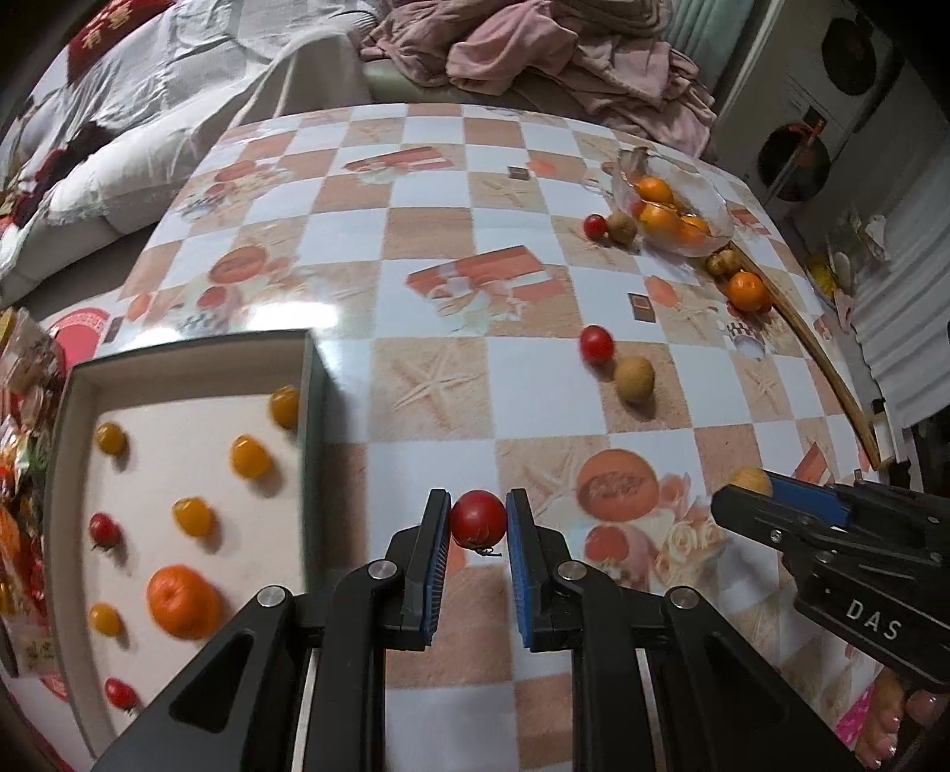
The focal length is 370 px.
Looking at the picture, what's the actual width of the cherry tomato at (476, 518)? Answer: roughly 0.019 m
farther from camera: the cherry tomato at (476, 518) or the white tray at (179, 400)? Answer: the white tray
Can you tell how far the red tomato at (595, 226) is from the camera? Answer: roughly 0.255 m
